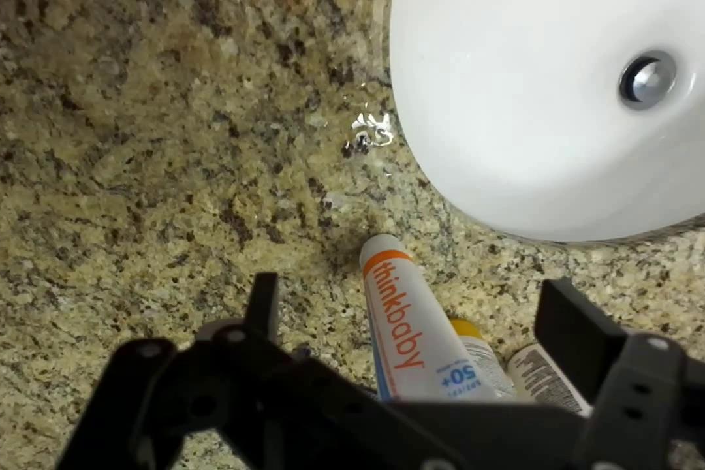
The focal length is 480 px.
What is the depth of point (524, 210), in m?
0.343
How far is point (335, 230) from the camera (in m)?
0.342
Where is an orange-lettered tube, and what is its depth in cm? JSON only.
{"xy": [427, 369], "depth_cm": 22.1}
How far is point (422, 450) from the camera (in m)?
0.072
